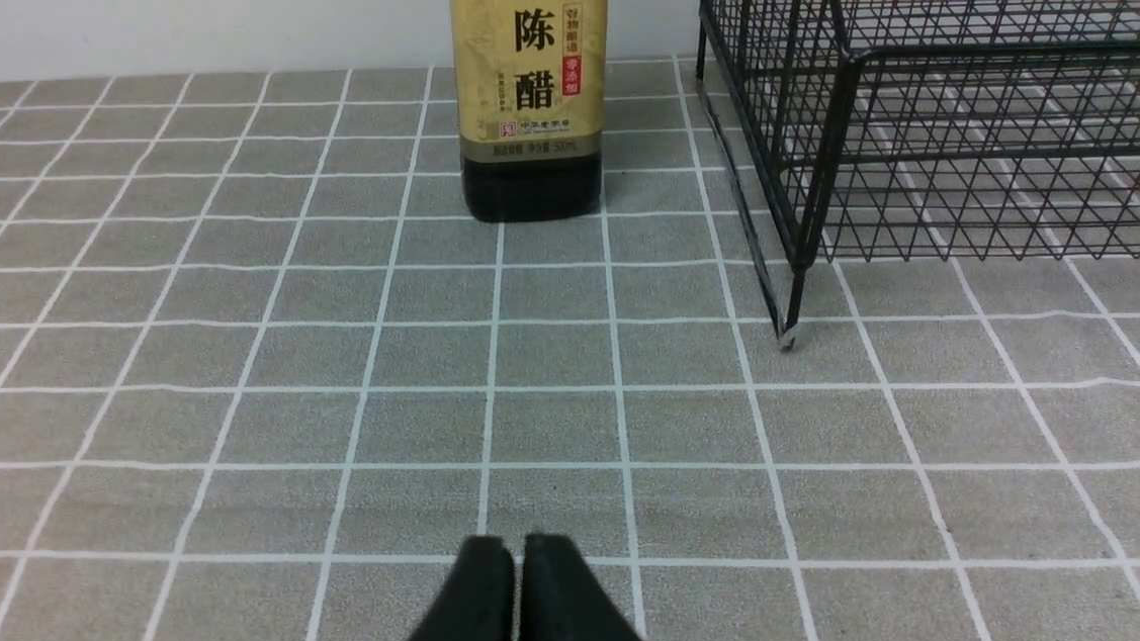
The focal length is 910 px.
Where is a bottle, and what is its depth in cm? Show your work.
Pixel: (526, 41)
Edges: (458, 111), (601, 111)
Apparent span = 601 - 458 = 143 px
Actual span ≈ 6.0 cm
Distance from the camera = focal length × actual span / apparent span = 910 × 6.0 / 143 = 38.2 cm
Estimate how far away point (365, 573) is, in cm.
28.2
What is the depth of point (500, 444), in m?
0.32
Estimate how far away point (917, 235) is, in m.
0.40
